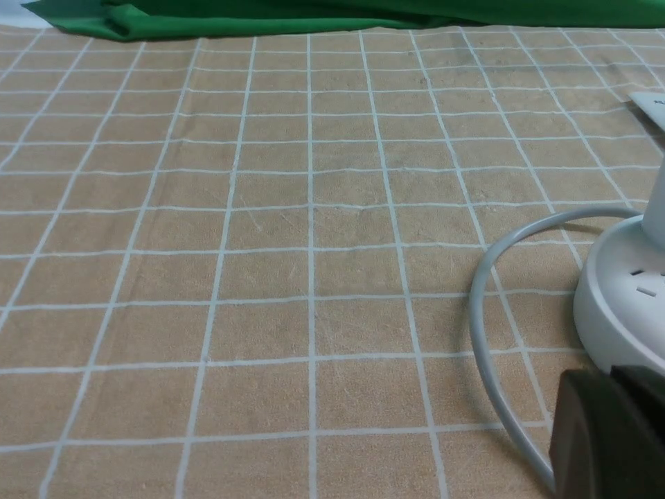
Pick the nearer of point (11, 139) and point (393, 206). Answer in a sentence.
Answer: In the depth comparison of point (11, 139) and point (393, 206), the closer one is point (393, 206).
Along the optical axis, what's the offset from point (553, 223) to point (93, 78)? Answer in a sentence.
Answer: Depth-wise, point (93, 78) exceeds point (553, 223) by 17.2 centimetres.
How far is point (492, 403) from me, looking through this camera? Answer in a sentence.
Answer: The estimated depth of point (492, 403) from the camera is 25.9 centimetres.
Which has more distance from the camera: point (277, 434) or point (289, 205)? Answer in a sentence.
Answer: When point (289, 205) and point (277, 434) are compared by camera distance, the farther is point (289, 205).
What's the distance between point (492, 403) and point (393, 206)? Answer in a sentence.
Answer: As the crow flies, point (492, 403) to point (393, 206) is 15.4 centimetres.
